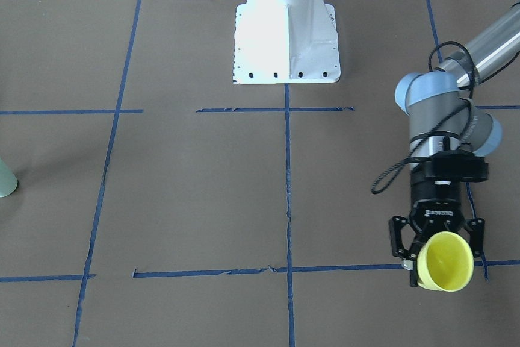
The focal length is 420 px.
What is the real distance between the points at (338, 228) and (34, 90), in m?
0.794
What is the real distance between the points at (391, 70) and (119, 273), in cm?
79.7
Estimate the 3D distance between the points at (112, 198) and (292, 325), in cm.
46.8
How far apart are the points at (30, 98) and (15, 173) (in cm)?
20.8
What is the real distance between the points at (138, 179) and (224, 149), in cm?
19.8
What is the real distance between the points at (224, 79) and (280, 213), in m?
0.390
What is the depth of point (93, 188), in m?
0.889
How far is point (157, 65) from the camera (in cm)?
103.2
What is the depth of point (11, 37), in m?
1.058
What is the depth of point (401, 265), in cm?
85.0
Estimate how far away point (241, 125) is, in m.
0.974
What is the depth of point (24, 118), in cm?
95.9
